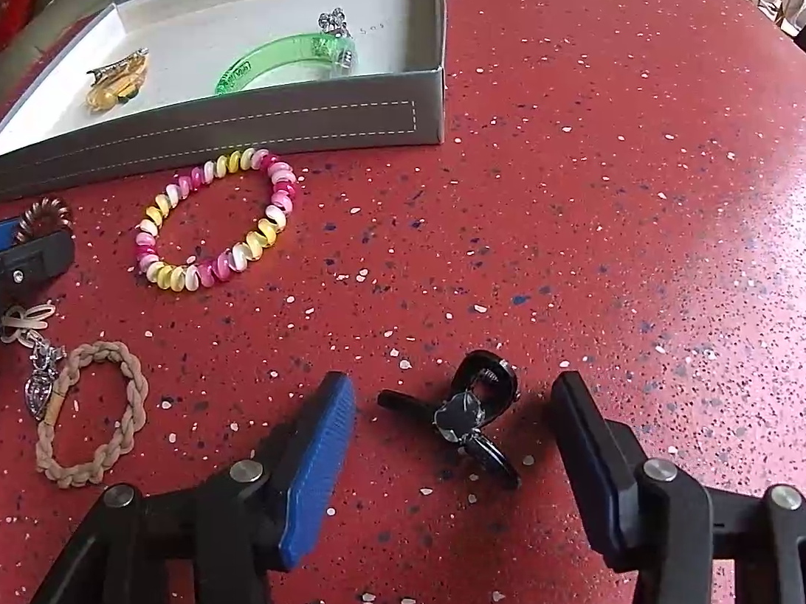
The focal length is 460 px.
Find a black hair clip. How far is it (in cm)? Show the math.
Pixel: (485, 386)
Edges: (448, 441), (500, 358)
Size in the image = √((500 - 448)² + (441 - 358)²) = 98 px
Actual size ≈ 2.4 cm
Depth = focal length · actual size / size in the image = 460 · 2.4 / 98 = 11.3 cm
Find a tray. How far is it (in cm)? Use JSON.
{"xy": [198, 23], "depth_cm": 27.1}
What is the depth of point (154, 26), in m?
0.284
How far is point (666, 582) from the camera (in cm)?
4.8
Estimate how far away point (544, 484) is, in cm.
11.3
